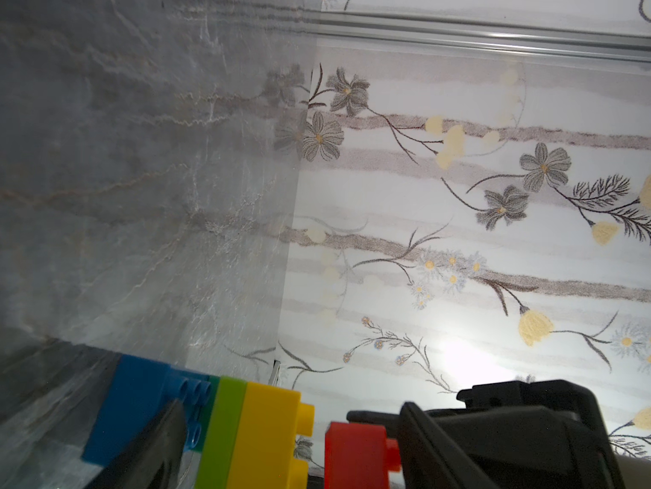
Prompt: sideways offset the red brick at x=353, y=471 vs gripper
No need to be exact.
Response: right: 0.02 m

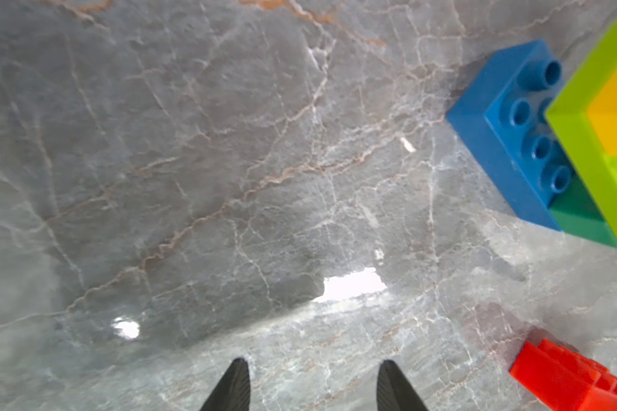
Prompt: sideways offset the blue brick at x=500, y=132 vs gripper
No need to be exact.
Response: right: 0.07 m

